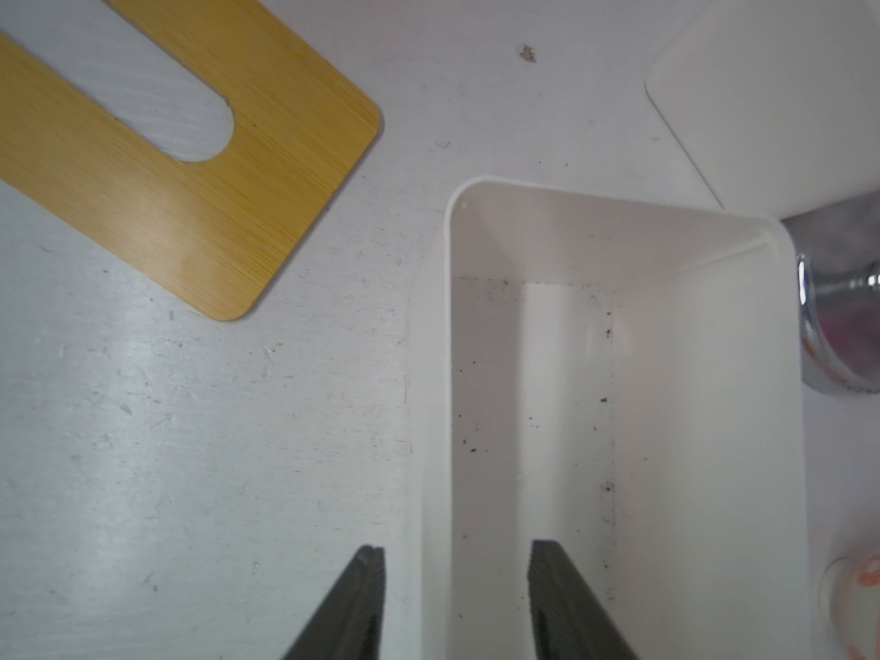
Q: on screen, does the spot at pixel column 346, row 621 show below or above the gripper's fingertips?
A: below
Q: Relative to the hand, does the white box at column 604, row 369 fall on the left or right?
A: right
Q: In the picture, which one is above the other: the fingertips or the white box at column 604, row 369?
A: the white box at column 604, row 369
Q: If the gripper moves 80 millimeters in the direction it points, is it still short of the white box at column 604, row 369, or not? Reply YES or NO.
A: YES
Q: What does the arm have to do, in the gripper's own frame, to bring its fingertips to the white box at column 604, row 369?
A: right by 100 millimeters, then down by 22 millimeters, then forward by 126 millimeters
